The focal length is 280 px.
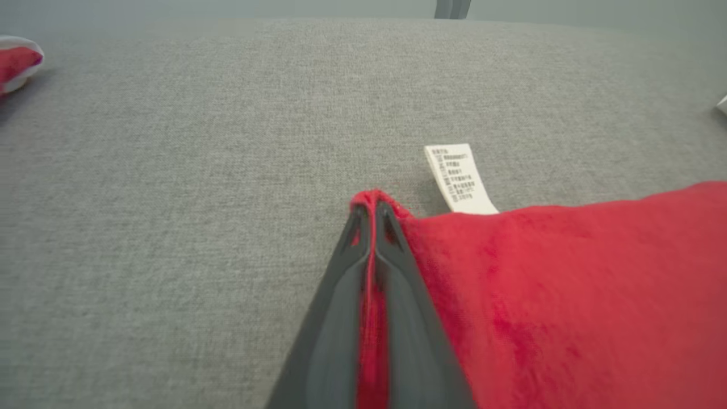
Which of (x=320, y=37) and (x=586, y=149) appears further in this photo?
(x=320, y=37)

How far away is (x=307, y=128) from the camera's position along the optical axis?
137 millimetres

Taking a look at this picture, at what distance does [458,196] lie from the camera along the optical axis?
115 mm

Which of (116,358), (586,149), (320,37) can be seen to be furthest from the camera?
(320,37)

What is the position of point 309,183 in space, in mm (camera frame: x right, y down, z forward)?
(-23, -5, 118)

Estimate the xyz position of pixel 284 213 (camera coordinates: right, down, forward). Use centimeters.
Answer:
(-3.0, 0.7, 10.9)

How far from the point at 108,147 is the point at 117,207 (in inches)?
1.54

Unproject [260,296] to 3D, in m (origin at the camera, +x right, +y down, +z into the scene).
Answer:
(-0.034, 0.033, 0.091)

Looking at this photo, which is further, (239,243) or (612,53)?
(612,53)

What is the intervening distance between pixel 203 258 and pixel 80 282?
0.042m

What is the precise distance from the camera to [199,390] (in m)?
0.077

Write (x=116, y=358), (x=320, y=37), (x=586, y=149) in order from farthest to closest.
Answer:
(x=320, y=37) > (x=586, y=149) > (x=116, y=358)

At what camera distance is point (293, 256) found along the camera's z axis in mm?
99

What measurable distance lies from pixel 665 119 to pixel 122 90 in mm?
317

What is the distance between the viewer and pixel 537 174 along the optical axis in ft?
0.412

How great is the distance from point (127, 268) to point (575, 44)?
0.303 meters

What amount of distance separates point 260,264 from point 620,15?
779mm

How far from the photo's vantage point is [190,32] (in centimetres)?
19.4

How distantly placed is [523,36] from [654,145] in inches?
4.77

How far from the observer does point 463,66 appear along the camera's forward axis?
177mm

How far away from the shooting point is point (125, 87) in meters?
0.154

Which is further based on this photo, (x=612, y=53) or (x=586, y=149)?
(x=612, y=53)

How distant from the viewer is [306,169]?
122 millimetres
